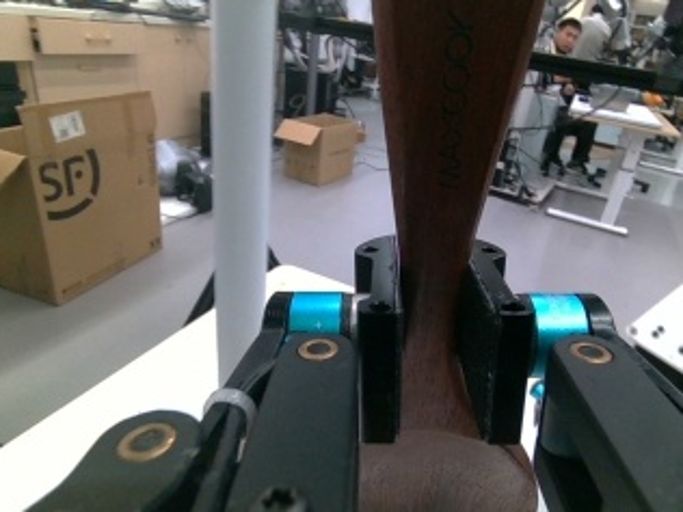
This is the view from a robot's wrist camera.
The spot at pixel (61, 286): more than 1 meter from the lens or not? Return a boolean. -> true
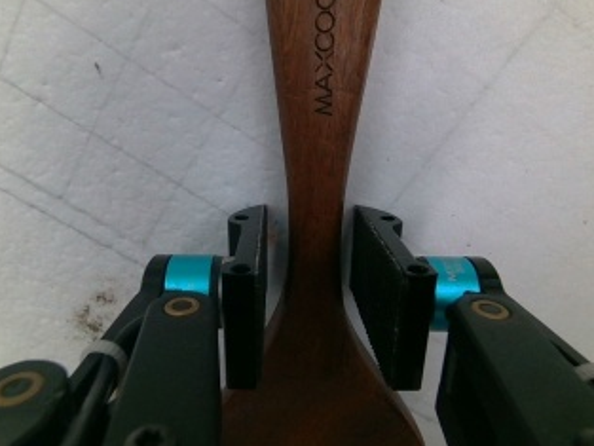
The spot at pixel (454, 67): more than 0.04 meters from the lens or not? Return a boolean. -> true
